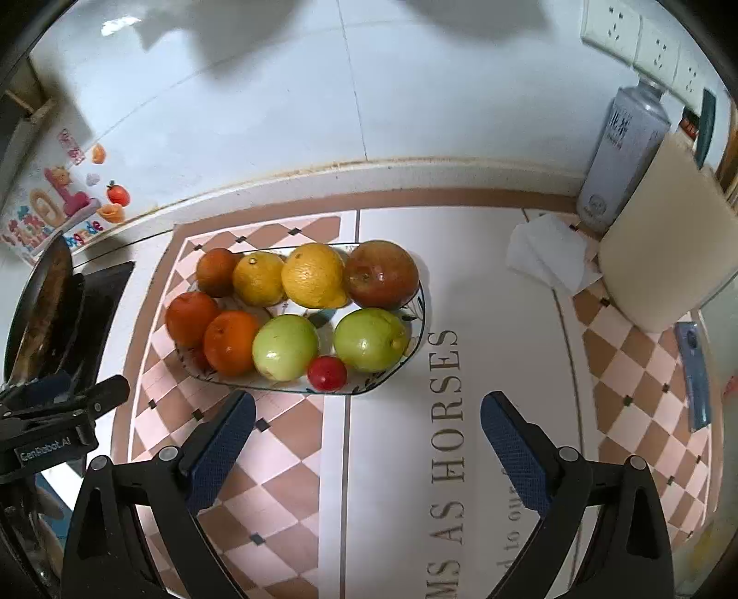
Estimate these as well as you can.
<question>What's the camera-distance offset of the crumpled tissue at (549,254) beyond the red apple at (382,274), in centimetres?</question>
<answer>5.3</answer>
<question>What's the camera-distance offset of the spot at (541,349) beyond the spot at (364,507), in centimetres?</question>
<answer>4.2</answer>
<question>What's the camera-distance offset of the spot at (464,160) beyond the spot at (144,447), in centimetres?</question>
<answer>8.3</answer>
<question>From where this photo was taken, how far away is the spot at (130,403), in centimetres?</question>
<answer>26.9</answer>
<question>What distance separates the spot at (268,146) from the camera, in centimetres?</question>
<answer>31.0</answer>
